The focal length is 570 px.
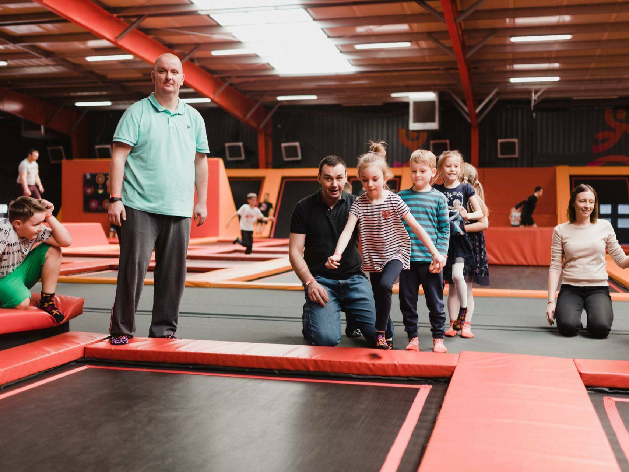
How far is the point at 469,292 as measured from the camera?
3.21 meters

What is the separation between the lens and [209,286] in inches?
199

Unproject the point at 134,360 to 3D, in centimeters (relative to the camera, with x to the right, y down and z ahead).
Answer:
(-74, 51, 233)

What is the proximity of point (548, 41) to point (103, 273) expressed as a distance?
7977mm

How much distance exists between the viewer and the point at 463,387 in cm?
186

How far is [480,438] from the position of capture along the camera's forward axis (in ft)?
4.72

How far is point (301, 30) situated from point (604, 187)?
7.82m

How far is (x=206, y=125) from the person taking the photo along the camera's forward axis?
1668cm

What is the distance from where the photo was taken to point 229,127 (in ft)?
51.8

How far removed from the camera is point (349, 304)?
9.19 ft

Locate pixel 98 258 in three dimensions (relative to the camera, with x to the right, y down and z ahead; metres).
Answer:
(-3.13, 0.32, 8.23)

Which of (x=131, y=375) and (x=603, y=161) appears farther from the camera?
(x=603, y=161)

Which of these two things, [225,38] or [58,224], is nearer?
[58,224]

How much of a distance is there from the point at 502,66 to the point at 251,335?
9.79m

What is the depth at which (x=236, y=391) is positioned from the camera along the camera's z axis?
1.97m

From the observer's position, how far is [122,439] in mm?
1519

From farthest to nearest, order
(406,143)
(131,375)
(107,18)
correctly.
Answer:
(406,143) > (107,18) > (131,375)

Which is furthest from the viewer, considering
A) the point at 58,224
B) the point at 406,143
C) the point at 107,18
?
the point at 406,143

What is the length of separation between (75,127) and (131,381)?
15.6 m

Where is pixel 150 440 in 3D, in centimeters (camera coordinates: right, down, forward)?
(-44, 54, 151)

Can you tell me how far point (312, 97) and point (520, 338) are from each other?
11854 mm

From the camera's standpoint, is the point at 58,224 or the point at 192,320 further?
the point at 192,320

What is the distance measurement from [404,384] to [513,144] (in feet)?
41.9
